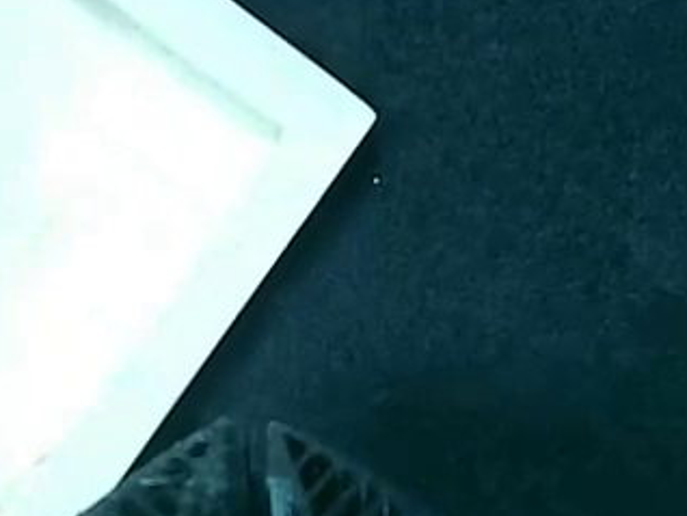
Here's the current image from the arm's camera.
Looking at this photo, what's the depth of point (593,50), in inches? Just the number. 6.4
What's the straight distance from point (582,292) over to point (668,85), in inches? Just the number. 1.5
Quick one: depth of point (610,186), in inches? Just the number. 6.4
How far is point (497,145) from where the picture was taken, in inches? Just the number. 6.4
